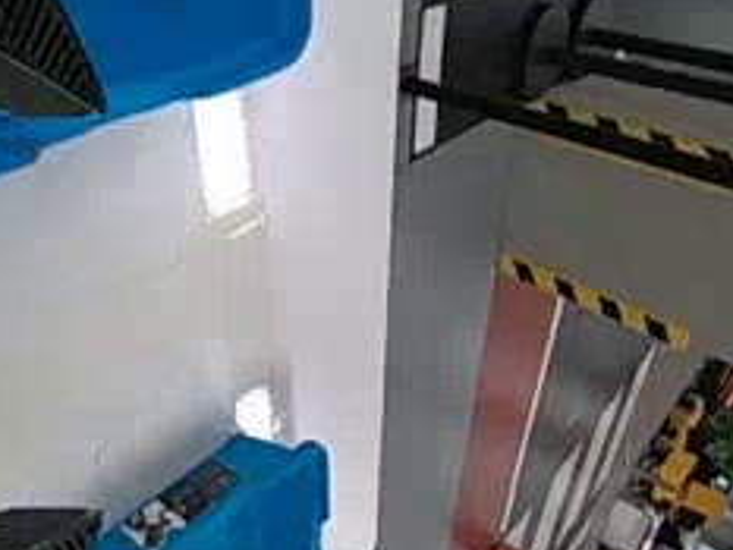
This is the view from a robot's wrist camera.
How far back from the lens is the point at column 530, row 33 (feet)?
about 8 feet
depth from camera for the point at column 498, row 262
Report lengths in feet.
about 10 feet
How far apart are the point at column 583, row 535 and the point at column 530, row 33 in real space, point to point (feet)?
about 24 feet
